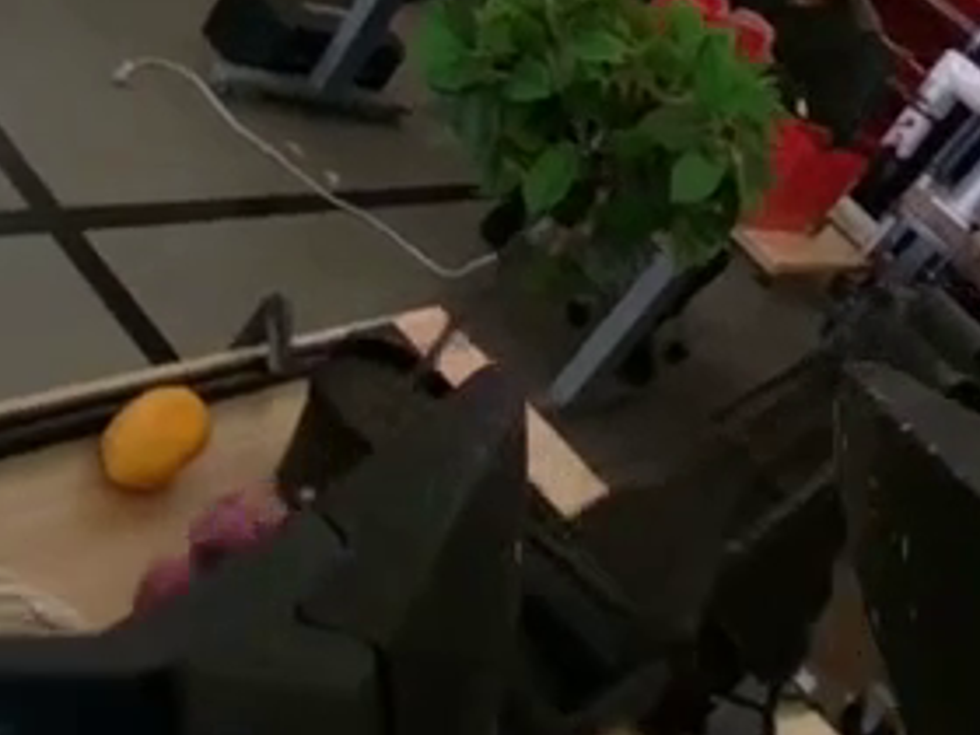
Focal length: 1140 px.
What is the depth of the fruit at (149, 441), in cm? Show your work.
True span ≈ 6.9 cm
Edges: (110, 481), (194, 397)
Span in the image = √((194 − 110)² + (481 − 397)²) = 119 px
Depth = focal length × true span ÷ span in the image = 1140 × 6.9 ÷ 119 = 66.1 cm
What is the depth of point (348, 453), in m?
0.723
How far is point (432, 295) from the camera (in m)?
2.972
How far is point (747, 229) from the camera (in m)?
2.296
